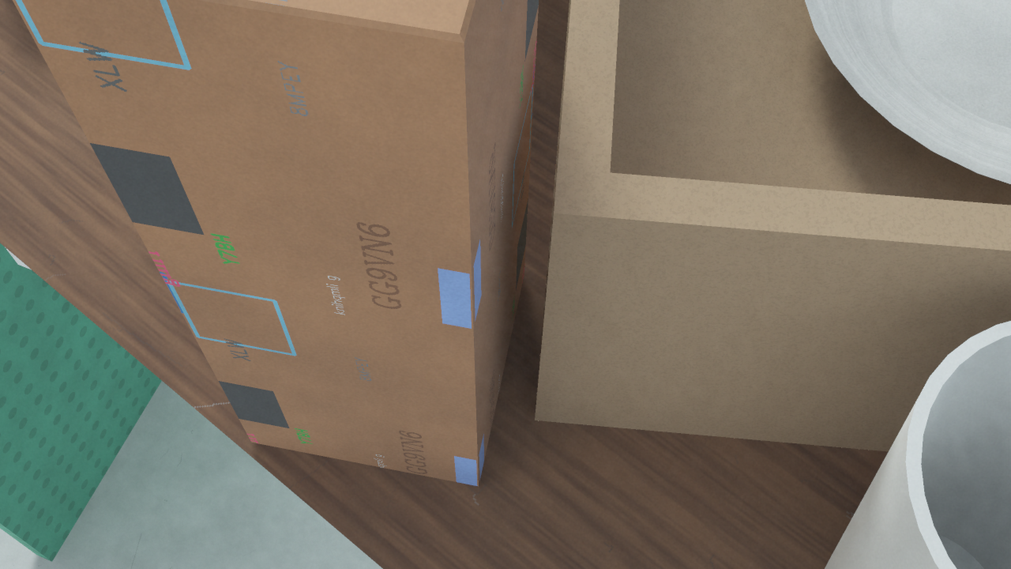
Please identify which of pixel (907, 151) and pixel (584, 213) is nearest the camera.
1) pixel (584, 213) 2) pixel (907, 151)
1
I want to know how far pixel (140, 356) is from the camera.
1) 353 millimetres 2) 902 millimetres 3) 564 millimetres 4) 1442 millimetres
1
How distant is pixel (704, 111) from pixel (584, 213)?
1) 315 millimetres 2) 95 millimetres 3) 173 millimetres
3
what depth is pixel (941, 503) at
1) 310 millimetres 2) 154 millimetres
1
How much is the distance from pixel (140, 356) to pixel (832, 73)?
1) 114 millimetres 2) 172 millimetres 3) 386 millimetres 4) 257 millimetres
4
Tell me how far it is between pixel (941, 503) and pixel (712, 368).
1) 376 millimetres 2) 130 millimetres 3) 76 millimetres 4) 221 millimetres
3
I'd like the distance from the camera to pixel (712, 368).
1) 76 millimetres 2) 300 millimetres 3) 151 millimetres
2
